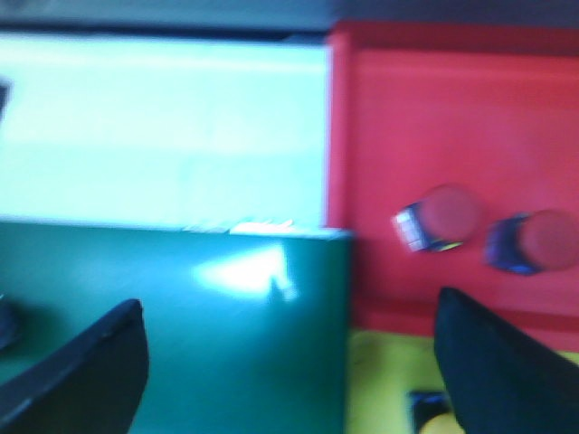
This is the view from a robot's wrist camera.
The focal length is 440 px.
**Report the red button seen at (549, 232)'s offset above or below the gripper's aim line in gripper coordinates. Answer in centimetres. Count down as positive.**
4.1

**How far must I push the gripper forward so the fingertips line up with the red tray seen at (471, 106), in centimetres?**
27.9

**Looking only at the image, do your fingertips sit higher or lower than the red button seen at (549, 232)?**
Lower

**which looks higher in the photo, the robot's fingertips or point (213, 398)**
The robot's fingertips

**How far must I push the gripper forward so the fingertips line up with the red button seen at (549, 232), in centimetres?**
15.7

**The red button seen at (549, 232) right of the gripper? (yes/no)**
Yes

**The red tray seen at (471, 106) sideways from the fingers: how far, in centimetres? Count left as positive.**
-14.8

